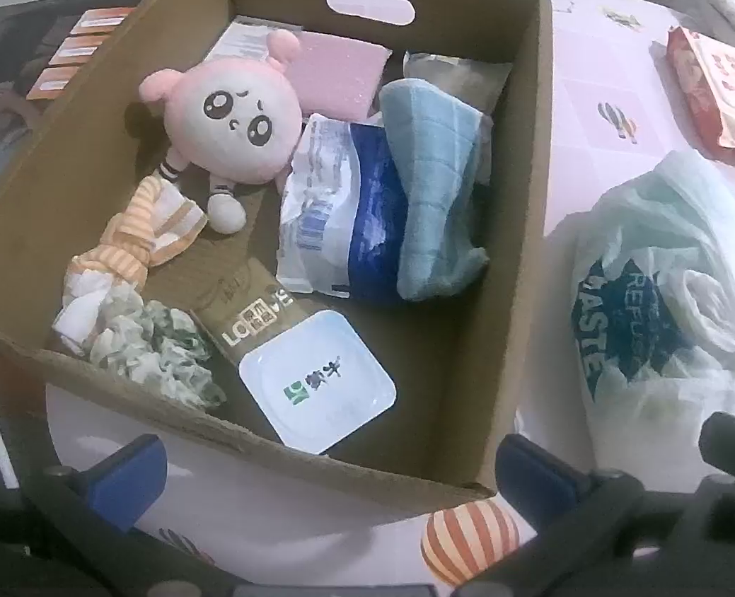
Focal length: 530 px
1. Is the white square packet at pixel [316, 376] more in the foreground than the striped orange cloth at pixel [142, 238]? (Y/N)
Y.
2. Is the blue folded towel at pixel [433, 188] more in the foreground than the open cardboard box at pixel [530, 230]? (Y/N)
N.
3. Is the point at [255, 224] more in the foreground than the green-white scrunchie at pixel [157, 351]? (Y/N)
N.
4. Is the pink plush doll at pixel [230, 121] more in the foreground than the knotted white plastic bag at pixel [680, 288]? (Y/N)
N.
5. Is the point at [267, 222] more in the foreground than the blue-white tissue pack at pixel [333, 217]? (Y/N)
N.
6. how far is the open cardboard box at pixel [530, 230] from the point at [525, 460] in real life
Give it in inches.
About 5.9 inches.
